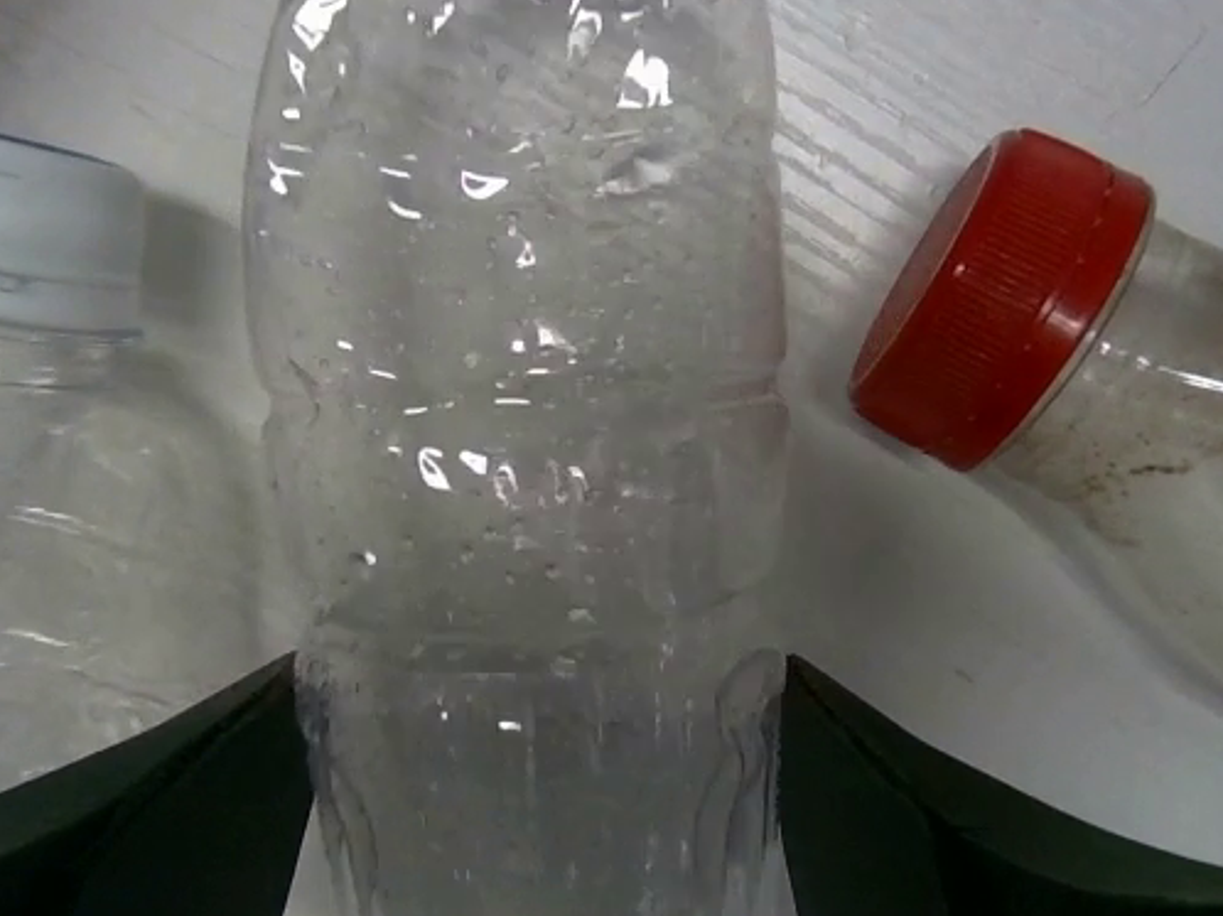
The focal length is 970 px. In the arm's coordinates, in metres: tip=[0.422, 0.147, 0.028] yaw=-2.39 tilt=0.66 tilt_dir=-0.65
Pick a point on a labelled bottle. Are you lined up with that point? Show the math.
Labelled bottle: at (25, 531)
Going straight down, the gripper lands at: (550, 665)
Gap right in the picture ≈ -0.097 m
Gap up in the picture ≈ 0.017 m
Picture right, in the arm's axes = (cos(yaw), sin(yaw)) = (cos(-2.39), sin(-2.39)) = (-0.731, -0.683)
Picture up, in the arm's axes = (-sin(yaw), cos(yaw)) = (0.683, -0.731)
Move = gap right · picture right + gap up · picture up = -0.097 · (-0.731, -0.683) + 0.017 · (0.683, -0.731) = (0.083, 0.054) m
New position = tip + move = (0.422, 0.147) + (0.083, 0.054) = (0.505, 0.201) m
Length of the move = √(0.083² + 0.054²) = 0.099 m
Lined up (within 0.02 m)? 0.099 ≥ 0.02, so no
